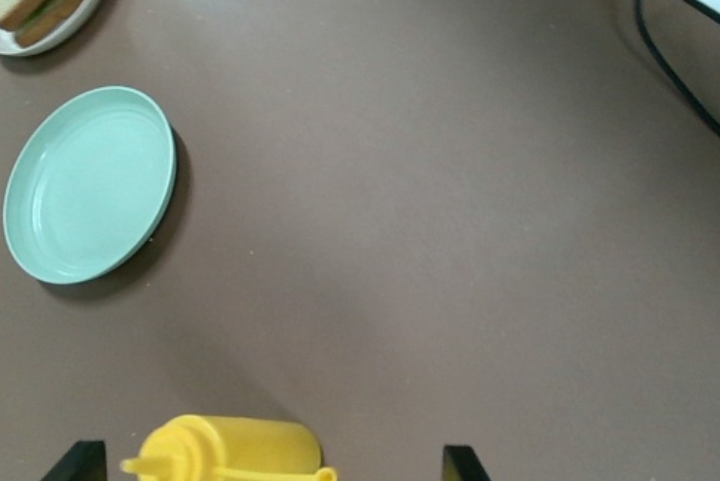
In the image from the wrist camera, what shift lines the gripper up on the yellow squeeze bottle?
Answer:
44 mm left / 56 mm down
How far ahead along the tool axis is the yellow squeeze bottle from the TCP?
Answer:
104 mm
